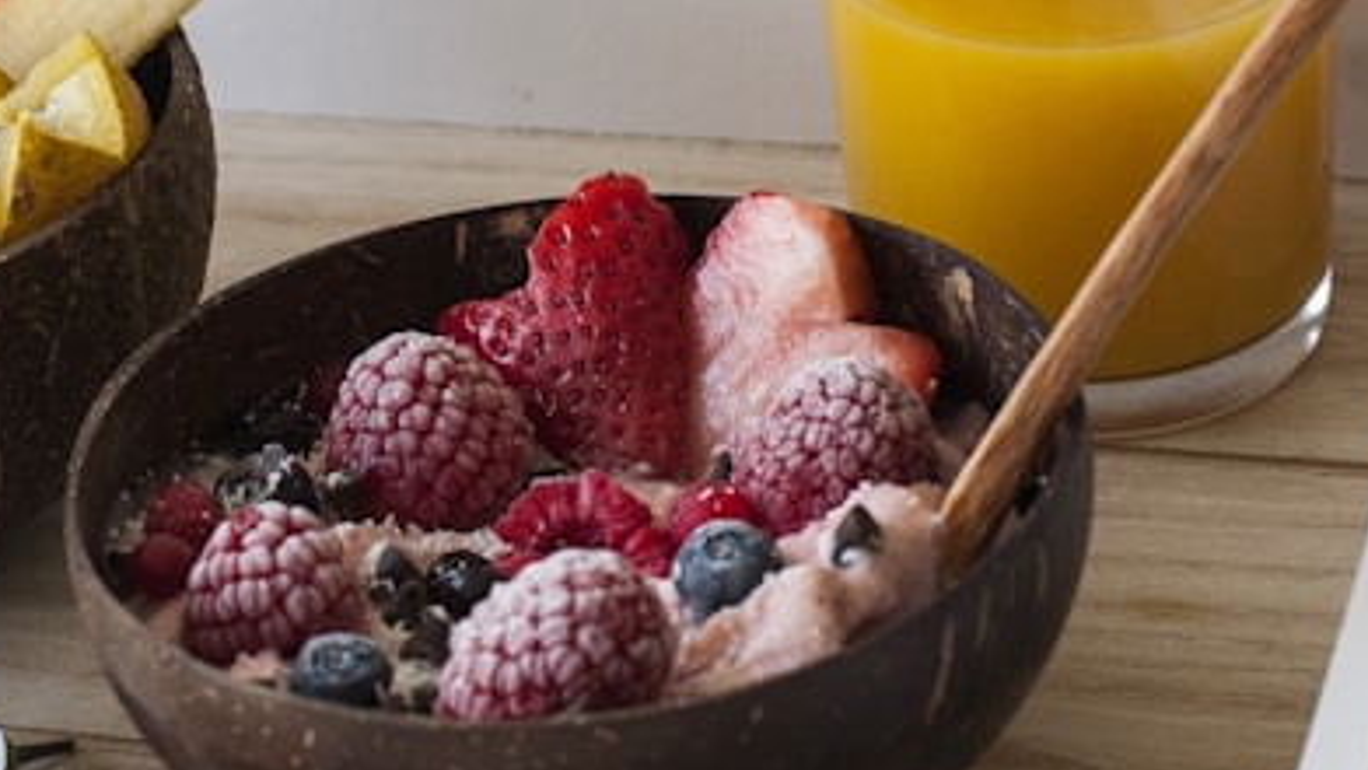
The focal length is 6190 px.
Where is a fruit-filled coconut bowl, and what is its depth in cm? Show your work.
Location: (572, 575)
Opposite edges: (75, 589), (1089, 505)
Apparent span = sqrt((1089 - 75)**2 + (589 - 505)**2) = 1017 px
Real span ~ 12.8 cm
Depth = focal length * real span / apparent span = 6190 * 12.8 / 1017 = 77.9 cm
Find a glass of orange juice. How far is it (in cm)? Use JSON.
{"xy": [1082, 12], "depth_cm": 85.9}
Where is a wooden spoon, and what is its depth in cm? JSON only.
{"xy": [1180, 187], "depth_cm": 79.5}
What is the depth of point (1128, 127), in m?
0.86
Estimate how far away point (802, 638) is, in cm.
75.1
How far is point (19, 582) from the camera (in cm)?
87.8
